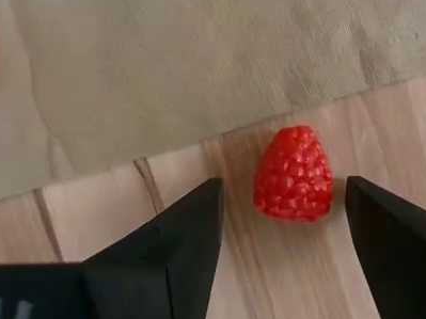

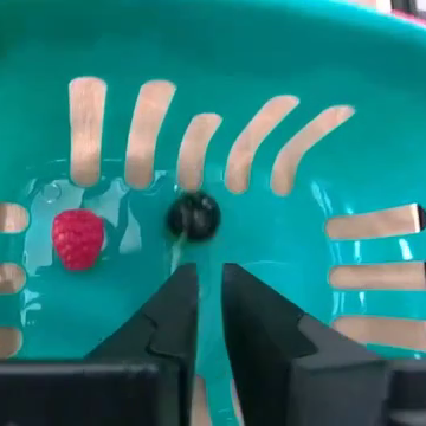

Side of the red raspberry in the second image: left.
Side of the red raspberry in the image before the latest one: right.
